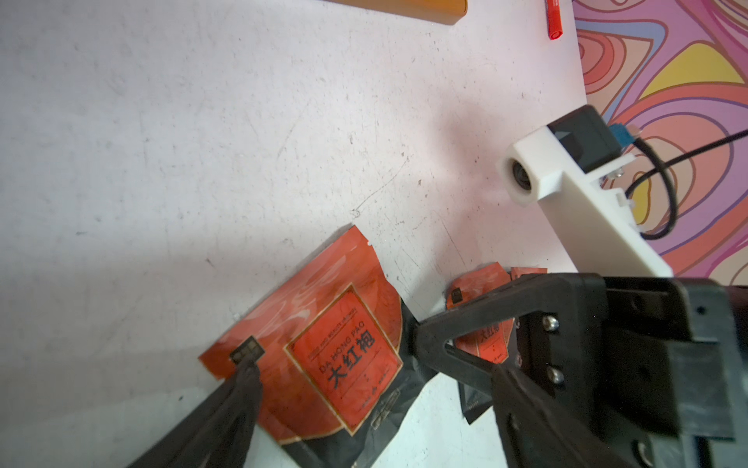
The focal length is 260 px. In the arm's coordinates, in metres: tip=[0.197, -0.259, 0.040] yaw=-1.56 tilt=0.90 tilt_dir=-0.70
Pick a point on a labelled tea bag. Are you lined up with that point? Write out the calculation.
Labelled tea bag: pixel (344, 365)
Spot straight below the gripper: (339, 361)
Gap right in the image ≈ 0.003 m
Gap up in the image ≈ -0.002 m
Image right, in the arm's axes = (cos(yaw), sin(yaw)) = (cos(-1.56), sin(-1.56)) = (0.011, -1.000)
Image up, in the arm's axes = (-sin(yaw), cos(yaw)) = (1.000, 0.011)
Move = gap right * image right + gap up * image up = 0.003 * (0.011, -1.000) + (-0.002) * (1.000, 0.011) = (-0.002, -0.003) m
New position = tip + move = (0.197, -0.259) + (-0.002, -0.003) = (0.195, -0.262) m
Length of the move = sqrt((-0.002)^2 + (-0.003)^2) = 0.004 m
Lined up (within 0.02 m)? 0.004 < 0.02, so yes
